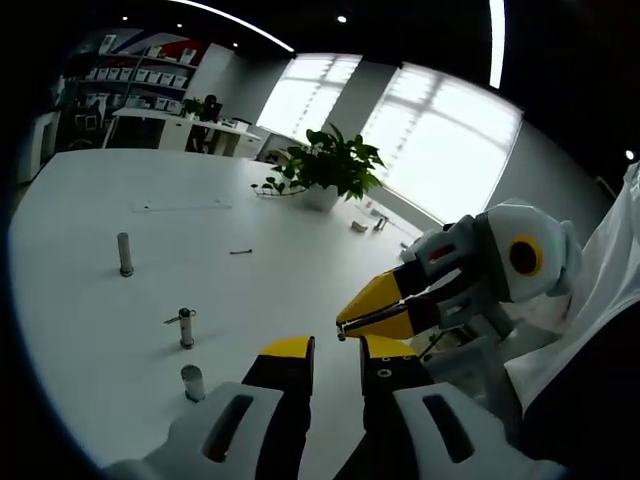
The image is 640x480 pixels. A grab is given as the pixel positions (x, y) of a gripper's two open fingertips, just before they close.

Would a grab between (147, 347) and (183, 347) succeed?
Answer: No

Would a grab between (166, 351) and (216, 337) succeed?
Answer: No

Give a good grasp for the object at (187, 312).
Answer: [[168, 330], [202, 327]]

